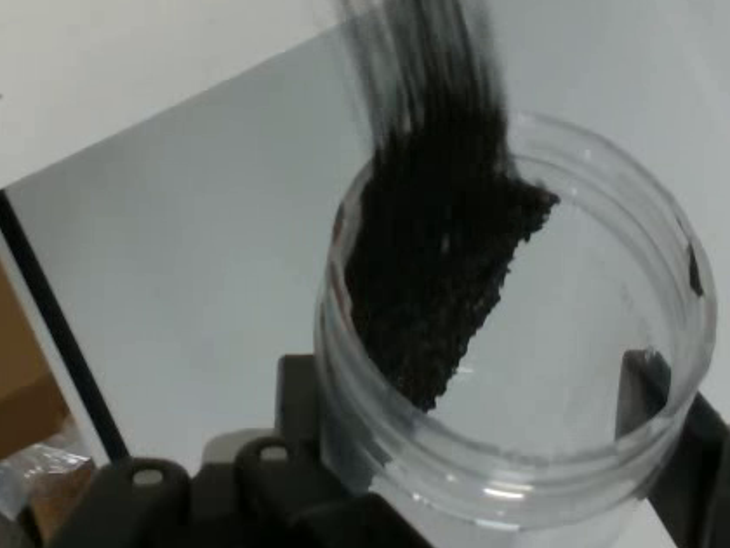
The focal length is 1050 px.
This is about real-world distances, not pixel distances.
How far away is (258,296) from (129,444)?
0.221 m

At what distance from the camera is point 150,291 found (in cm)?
114.8

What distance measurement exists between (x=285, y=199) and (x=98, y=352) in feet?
0.892

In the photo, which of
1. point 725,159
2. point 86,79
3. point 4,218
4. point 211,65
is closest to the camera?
point 86,79

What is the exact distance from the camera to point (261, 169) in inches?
44.61

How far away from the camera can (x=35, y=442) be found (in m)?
1.270

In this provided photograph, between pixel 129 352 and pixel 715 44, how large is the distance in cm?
67.7

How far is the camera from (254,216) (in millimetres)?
1132

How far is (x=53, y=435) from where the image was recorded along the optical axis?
1275mm

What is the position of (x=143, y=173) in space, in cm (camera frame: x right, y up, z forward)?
(-24.4, 11.2, 115.0)

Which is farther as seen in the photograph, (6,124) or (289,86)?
(289,86)

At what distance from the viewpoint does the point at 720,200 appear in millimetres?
1047

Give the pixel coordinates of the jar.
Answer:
[522, 327]

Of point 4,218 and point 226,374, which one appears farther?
point 226,374

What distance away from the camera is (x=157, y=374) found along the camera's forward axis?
3.766 ft

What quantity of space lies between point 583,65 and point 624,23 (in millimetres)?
55

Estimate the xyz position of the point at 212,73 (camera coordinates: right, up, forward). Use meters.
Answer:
(-0.108, 0.143, 0.746)

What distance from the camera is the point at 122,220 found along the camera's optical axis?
115.1 centimetres
